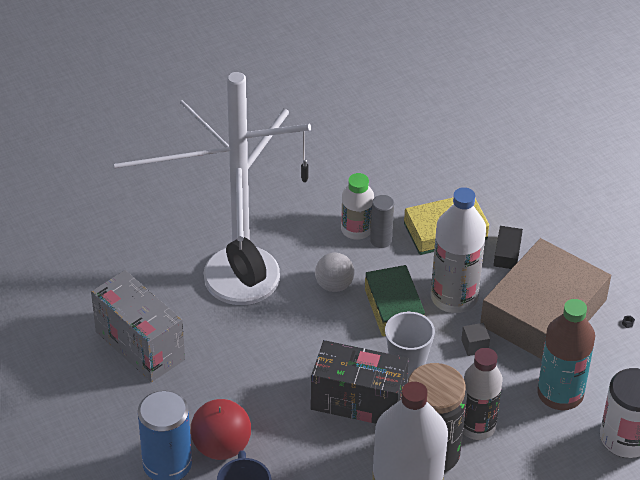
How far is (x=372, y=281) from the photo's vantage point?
8.560ft

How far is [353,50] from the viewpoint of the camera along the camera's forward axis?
118.62 inches

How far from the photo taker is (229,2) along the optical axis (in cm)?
309.5

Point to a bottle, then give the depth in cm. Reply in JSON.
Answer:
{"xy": [482, 395], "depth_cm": 239.2}

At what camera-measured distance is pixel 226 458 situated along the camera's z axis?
2410mm

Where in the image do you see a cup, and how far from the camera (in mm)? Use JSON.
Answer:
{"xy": [410, 337], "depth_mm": 2546}

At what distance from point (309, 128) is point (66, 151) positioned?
1.910ft

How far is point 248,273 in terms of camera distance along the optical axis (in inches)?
93.49

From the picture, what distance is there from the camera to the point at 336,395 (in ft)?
8.057

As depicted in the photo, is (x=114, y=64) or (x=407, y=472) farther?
(x=114, y=64)

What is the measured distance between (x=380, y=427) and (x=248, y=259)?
318 millimetres

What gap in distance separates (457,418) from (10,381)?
2.090 feet

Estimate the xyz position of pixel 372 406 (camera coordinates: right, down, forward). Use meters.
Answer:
(0.071, 0.226, 2.453)

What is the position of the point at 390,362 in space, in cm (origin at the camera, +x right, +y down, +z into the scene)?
(9.6, 16.7, 245.5)

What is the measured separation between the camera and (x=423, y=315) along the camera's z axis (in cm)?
251.6

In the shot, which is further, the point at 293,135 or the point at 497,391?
the point at 293,135

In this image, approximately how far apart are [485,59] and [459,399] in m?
0.851

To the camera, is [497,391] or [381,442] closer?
[381,442]

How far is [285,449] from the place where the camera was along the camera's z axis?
244.7 centimetres
